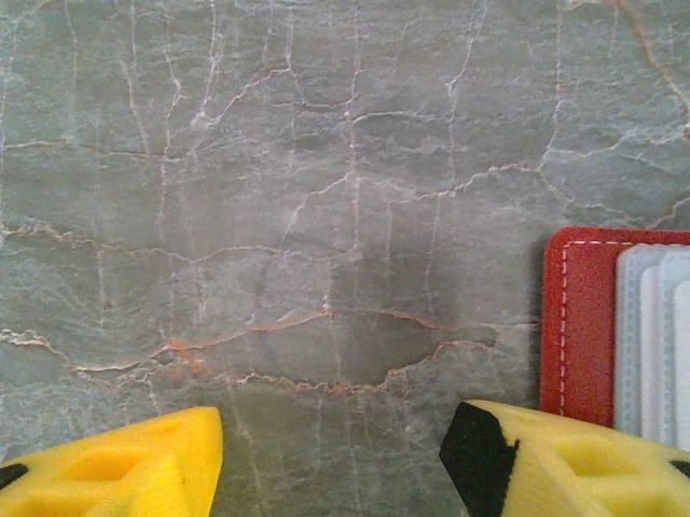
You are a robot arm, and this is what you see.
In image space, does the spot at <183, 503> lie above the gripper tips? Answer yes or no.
No
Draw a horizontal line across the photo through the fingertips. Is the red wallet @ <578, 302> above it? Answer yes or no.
Yes
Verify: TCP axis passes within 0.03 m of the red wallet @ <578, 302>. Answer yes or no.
No
